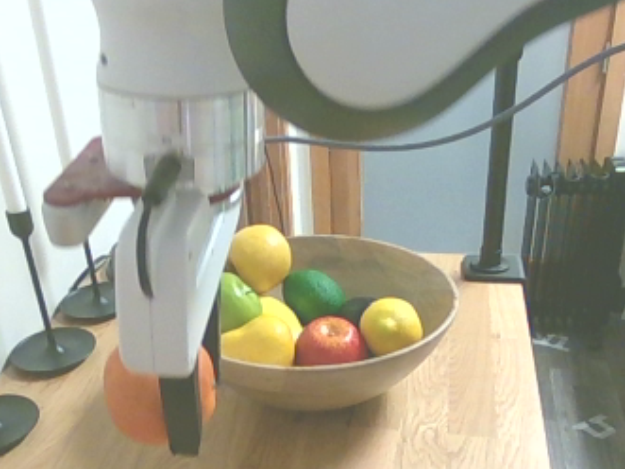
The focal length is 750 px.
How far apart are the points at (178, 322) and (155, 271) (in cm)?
2.7
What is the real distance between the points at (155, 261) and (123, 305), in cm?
2.8
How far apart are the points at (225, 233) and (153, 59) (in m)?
0.136
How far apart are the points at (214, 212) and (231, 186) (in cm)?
2.9
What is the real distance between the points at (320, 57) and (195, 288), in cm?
14.5
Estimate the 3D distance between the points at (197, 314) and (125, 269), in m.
0.049
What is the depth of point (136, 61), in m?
0.353
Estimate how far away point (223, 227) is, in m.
0.456
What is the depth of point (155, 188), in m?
0.338
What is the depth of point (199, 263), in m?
0.386
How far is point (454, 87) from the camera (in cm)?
27.6
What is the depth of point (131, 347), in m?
0.363
